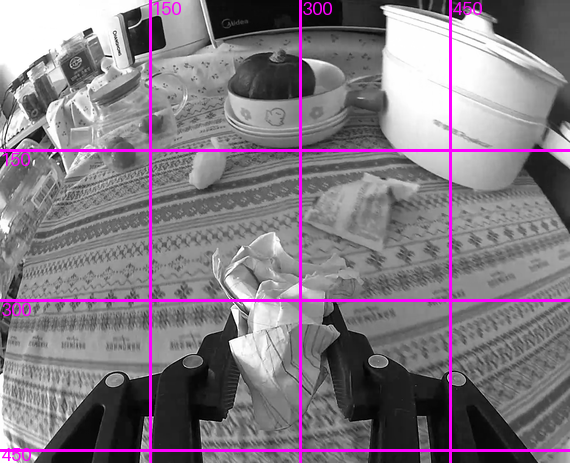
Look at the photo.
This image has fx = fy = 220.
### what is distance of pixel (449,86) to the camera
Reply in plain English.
16.4 cm from the camera.

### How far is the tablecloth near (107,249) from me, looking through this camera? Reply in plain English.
Somewhere near 24.3 cm.

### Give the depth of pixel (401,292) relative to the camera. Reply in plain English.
Pixel (401,292) sits about 18.4 cm away.

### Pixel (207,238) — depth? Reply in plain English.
It's 23.7 cm away.

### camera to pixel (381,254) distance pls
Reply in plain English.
Around 20.5 cm.

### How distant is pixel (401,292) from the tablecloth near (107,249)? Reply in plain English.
About 31.1 cm apart.

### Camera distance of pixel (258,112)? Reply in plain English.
That's 25.5 cm.

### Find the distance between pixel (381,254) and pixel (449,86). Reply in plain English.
About 17.3 cm.

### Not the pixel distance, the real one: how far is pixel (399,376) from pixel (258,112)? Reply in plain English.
Roughly 27.3 cm in a straight line.

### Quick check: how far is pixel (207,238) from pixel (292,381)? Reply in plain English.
The distance is about 18.1 cm.

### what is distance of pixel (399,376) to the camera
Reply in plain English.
6.5 cm, roughly.

